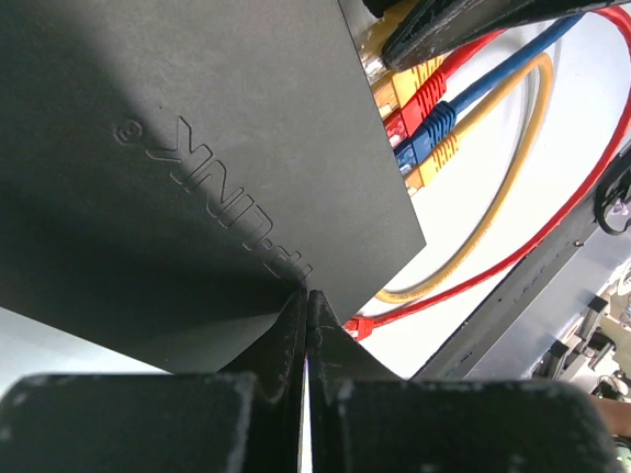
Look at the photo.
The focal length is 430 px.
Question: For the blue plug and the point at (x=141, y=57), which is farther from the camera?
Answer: The blue plug

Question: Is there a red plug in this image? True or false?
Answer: True

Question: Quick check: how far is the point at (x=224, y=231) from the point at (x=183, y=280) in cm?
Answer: Approx. 1.7 cm

